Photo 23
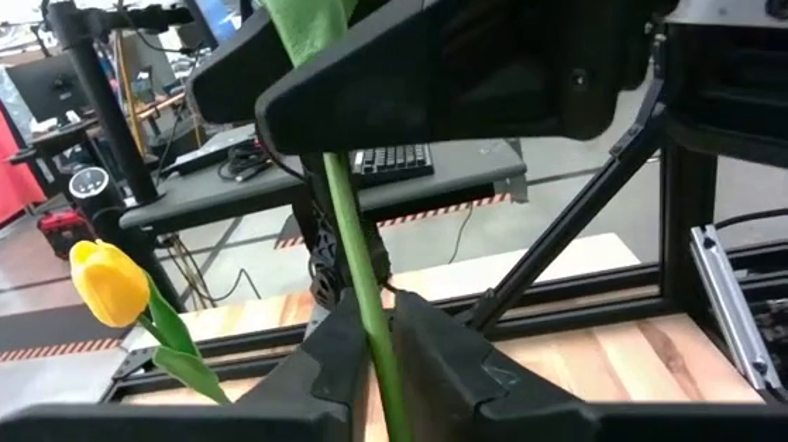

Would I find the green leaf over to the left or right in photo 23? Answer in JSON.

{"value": "left"}

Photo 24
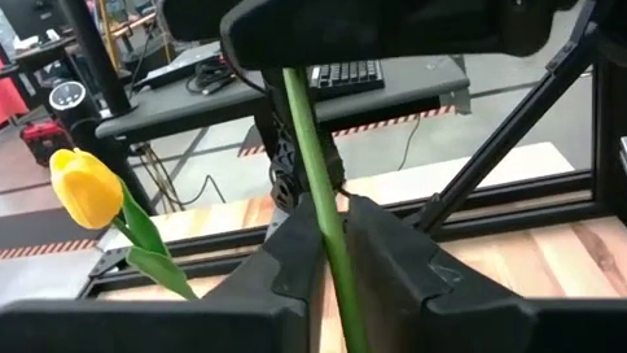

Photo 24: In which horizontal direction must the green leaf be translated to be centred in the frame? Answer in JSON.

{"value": "right"}

